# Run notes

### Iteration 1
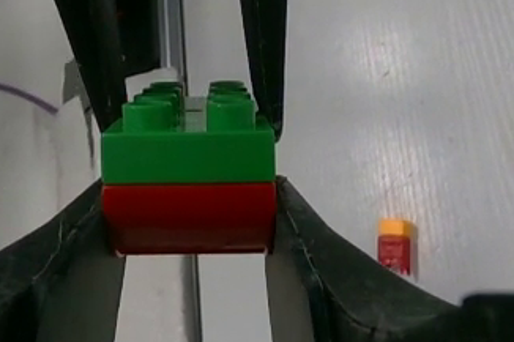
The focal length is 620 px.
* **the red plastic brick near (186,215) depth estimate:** 11.6 cm
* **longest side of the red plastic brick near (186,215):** 3.2 cm

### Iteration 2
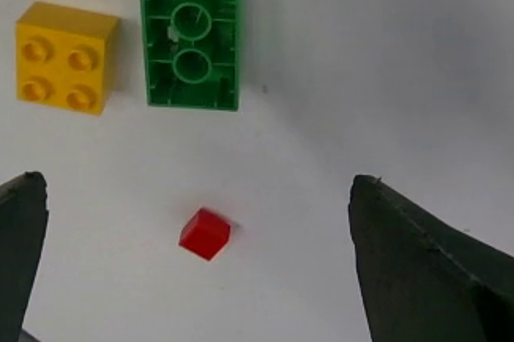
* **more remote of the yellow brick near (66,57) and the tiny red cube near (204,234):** The tiny red cube
